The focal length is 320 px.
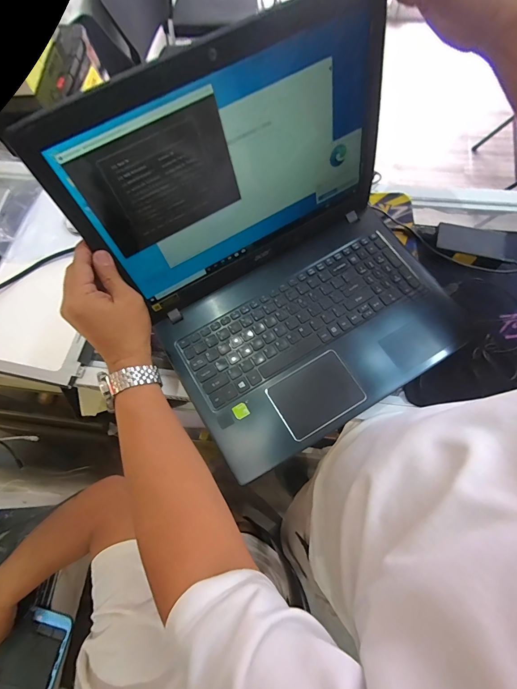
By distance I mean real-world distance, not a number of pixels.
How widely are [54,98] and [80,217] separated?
29.67 inches

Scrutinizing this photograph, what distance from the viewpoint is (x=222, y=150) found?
37.0cm

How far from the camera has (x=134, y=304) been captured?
364 mm

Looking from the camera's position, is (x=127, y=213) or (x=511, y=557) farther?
(x=127, y=213)

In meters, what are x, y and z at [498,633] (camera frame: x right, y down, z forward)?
(0.110, 0.132, 0.135)

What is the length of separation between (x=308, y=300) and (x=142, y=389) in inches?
10.19

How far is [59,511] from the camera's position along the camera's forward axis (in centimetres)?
53.4

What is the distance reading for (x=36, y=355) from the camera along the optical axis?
0.481 metres

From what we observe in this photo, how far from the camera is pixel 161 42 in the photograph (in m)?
1.810

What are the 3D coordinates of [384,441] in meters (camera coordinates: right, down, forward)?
(0.133, 0.103, 0.330)

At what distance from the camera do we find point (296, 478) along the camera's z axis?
4.012ft

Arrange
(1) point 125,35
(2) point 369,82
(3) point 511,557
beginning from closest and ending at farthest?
(3) point 511,557 → (2) point 369,82 → (1) point 125,35

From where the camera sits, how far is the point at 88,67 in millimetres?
890

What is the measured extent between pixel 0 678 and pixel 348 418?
764mm

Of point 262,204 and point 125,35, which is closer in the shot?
point 262,204

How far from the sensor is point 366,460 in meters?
0.323

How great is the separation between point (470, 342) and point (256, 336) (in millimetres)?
294

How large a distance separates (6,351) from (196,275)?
1.007 feet

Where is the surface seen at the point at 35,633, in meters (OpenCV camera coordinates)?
(-0.404, 0.526, 0.554)

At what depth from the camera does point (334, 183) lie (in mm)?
474

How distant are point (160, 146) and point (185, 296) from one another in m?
0.180

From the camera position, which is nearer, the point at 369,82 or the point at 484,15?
the point at 484,15

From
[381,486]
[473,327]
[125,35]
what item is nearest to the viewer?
[381,486]
